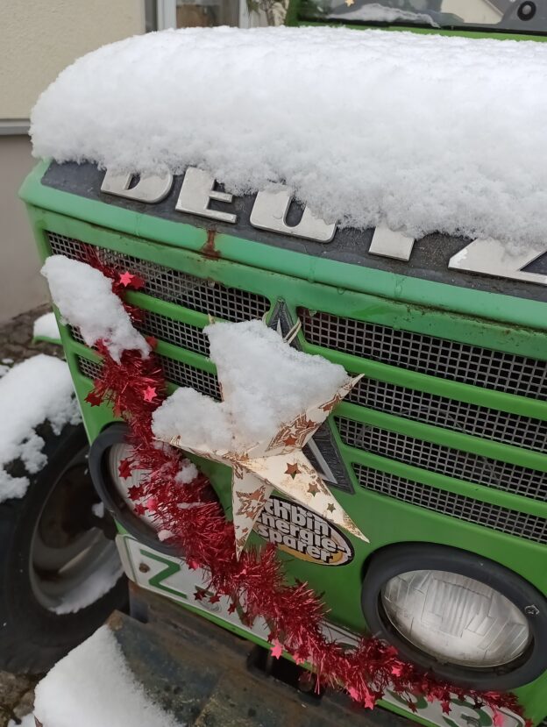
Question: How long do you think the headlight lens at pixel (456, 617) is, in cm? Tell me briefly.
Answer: Around 16.8 centimetres, longest side.

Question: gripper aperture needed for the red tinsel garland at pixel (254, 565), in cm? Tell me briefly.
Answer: About 10.0 centimetres.

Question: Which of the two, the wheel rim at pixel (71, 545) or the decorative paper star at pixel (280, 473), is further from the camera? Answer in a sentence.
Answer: The wheel rim is further.

